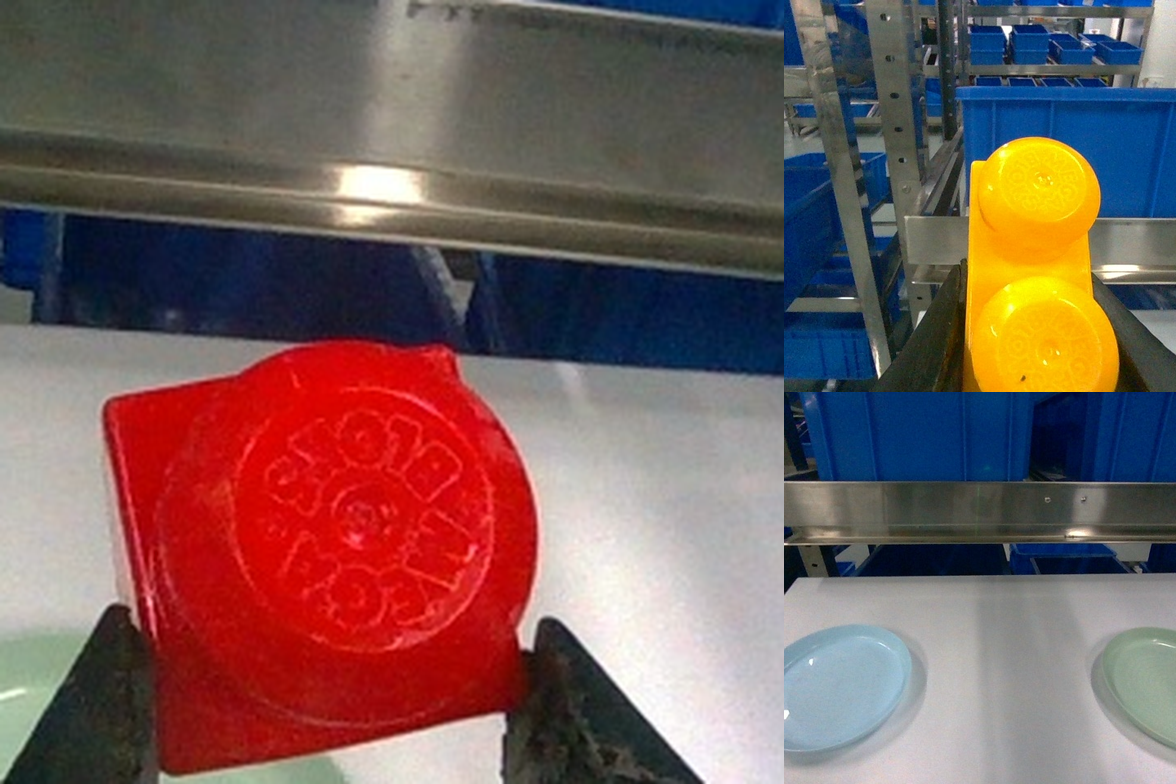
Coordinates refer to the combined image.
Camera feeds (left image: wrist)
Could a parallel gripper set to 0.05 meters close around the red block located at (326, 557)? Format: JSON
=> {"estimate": true}
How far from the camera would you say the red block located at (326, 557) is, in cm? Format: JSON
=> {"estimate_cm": 9.3}
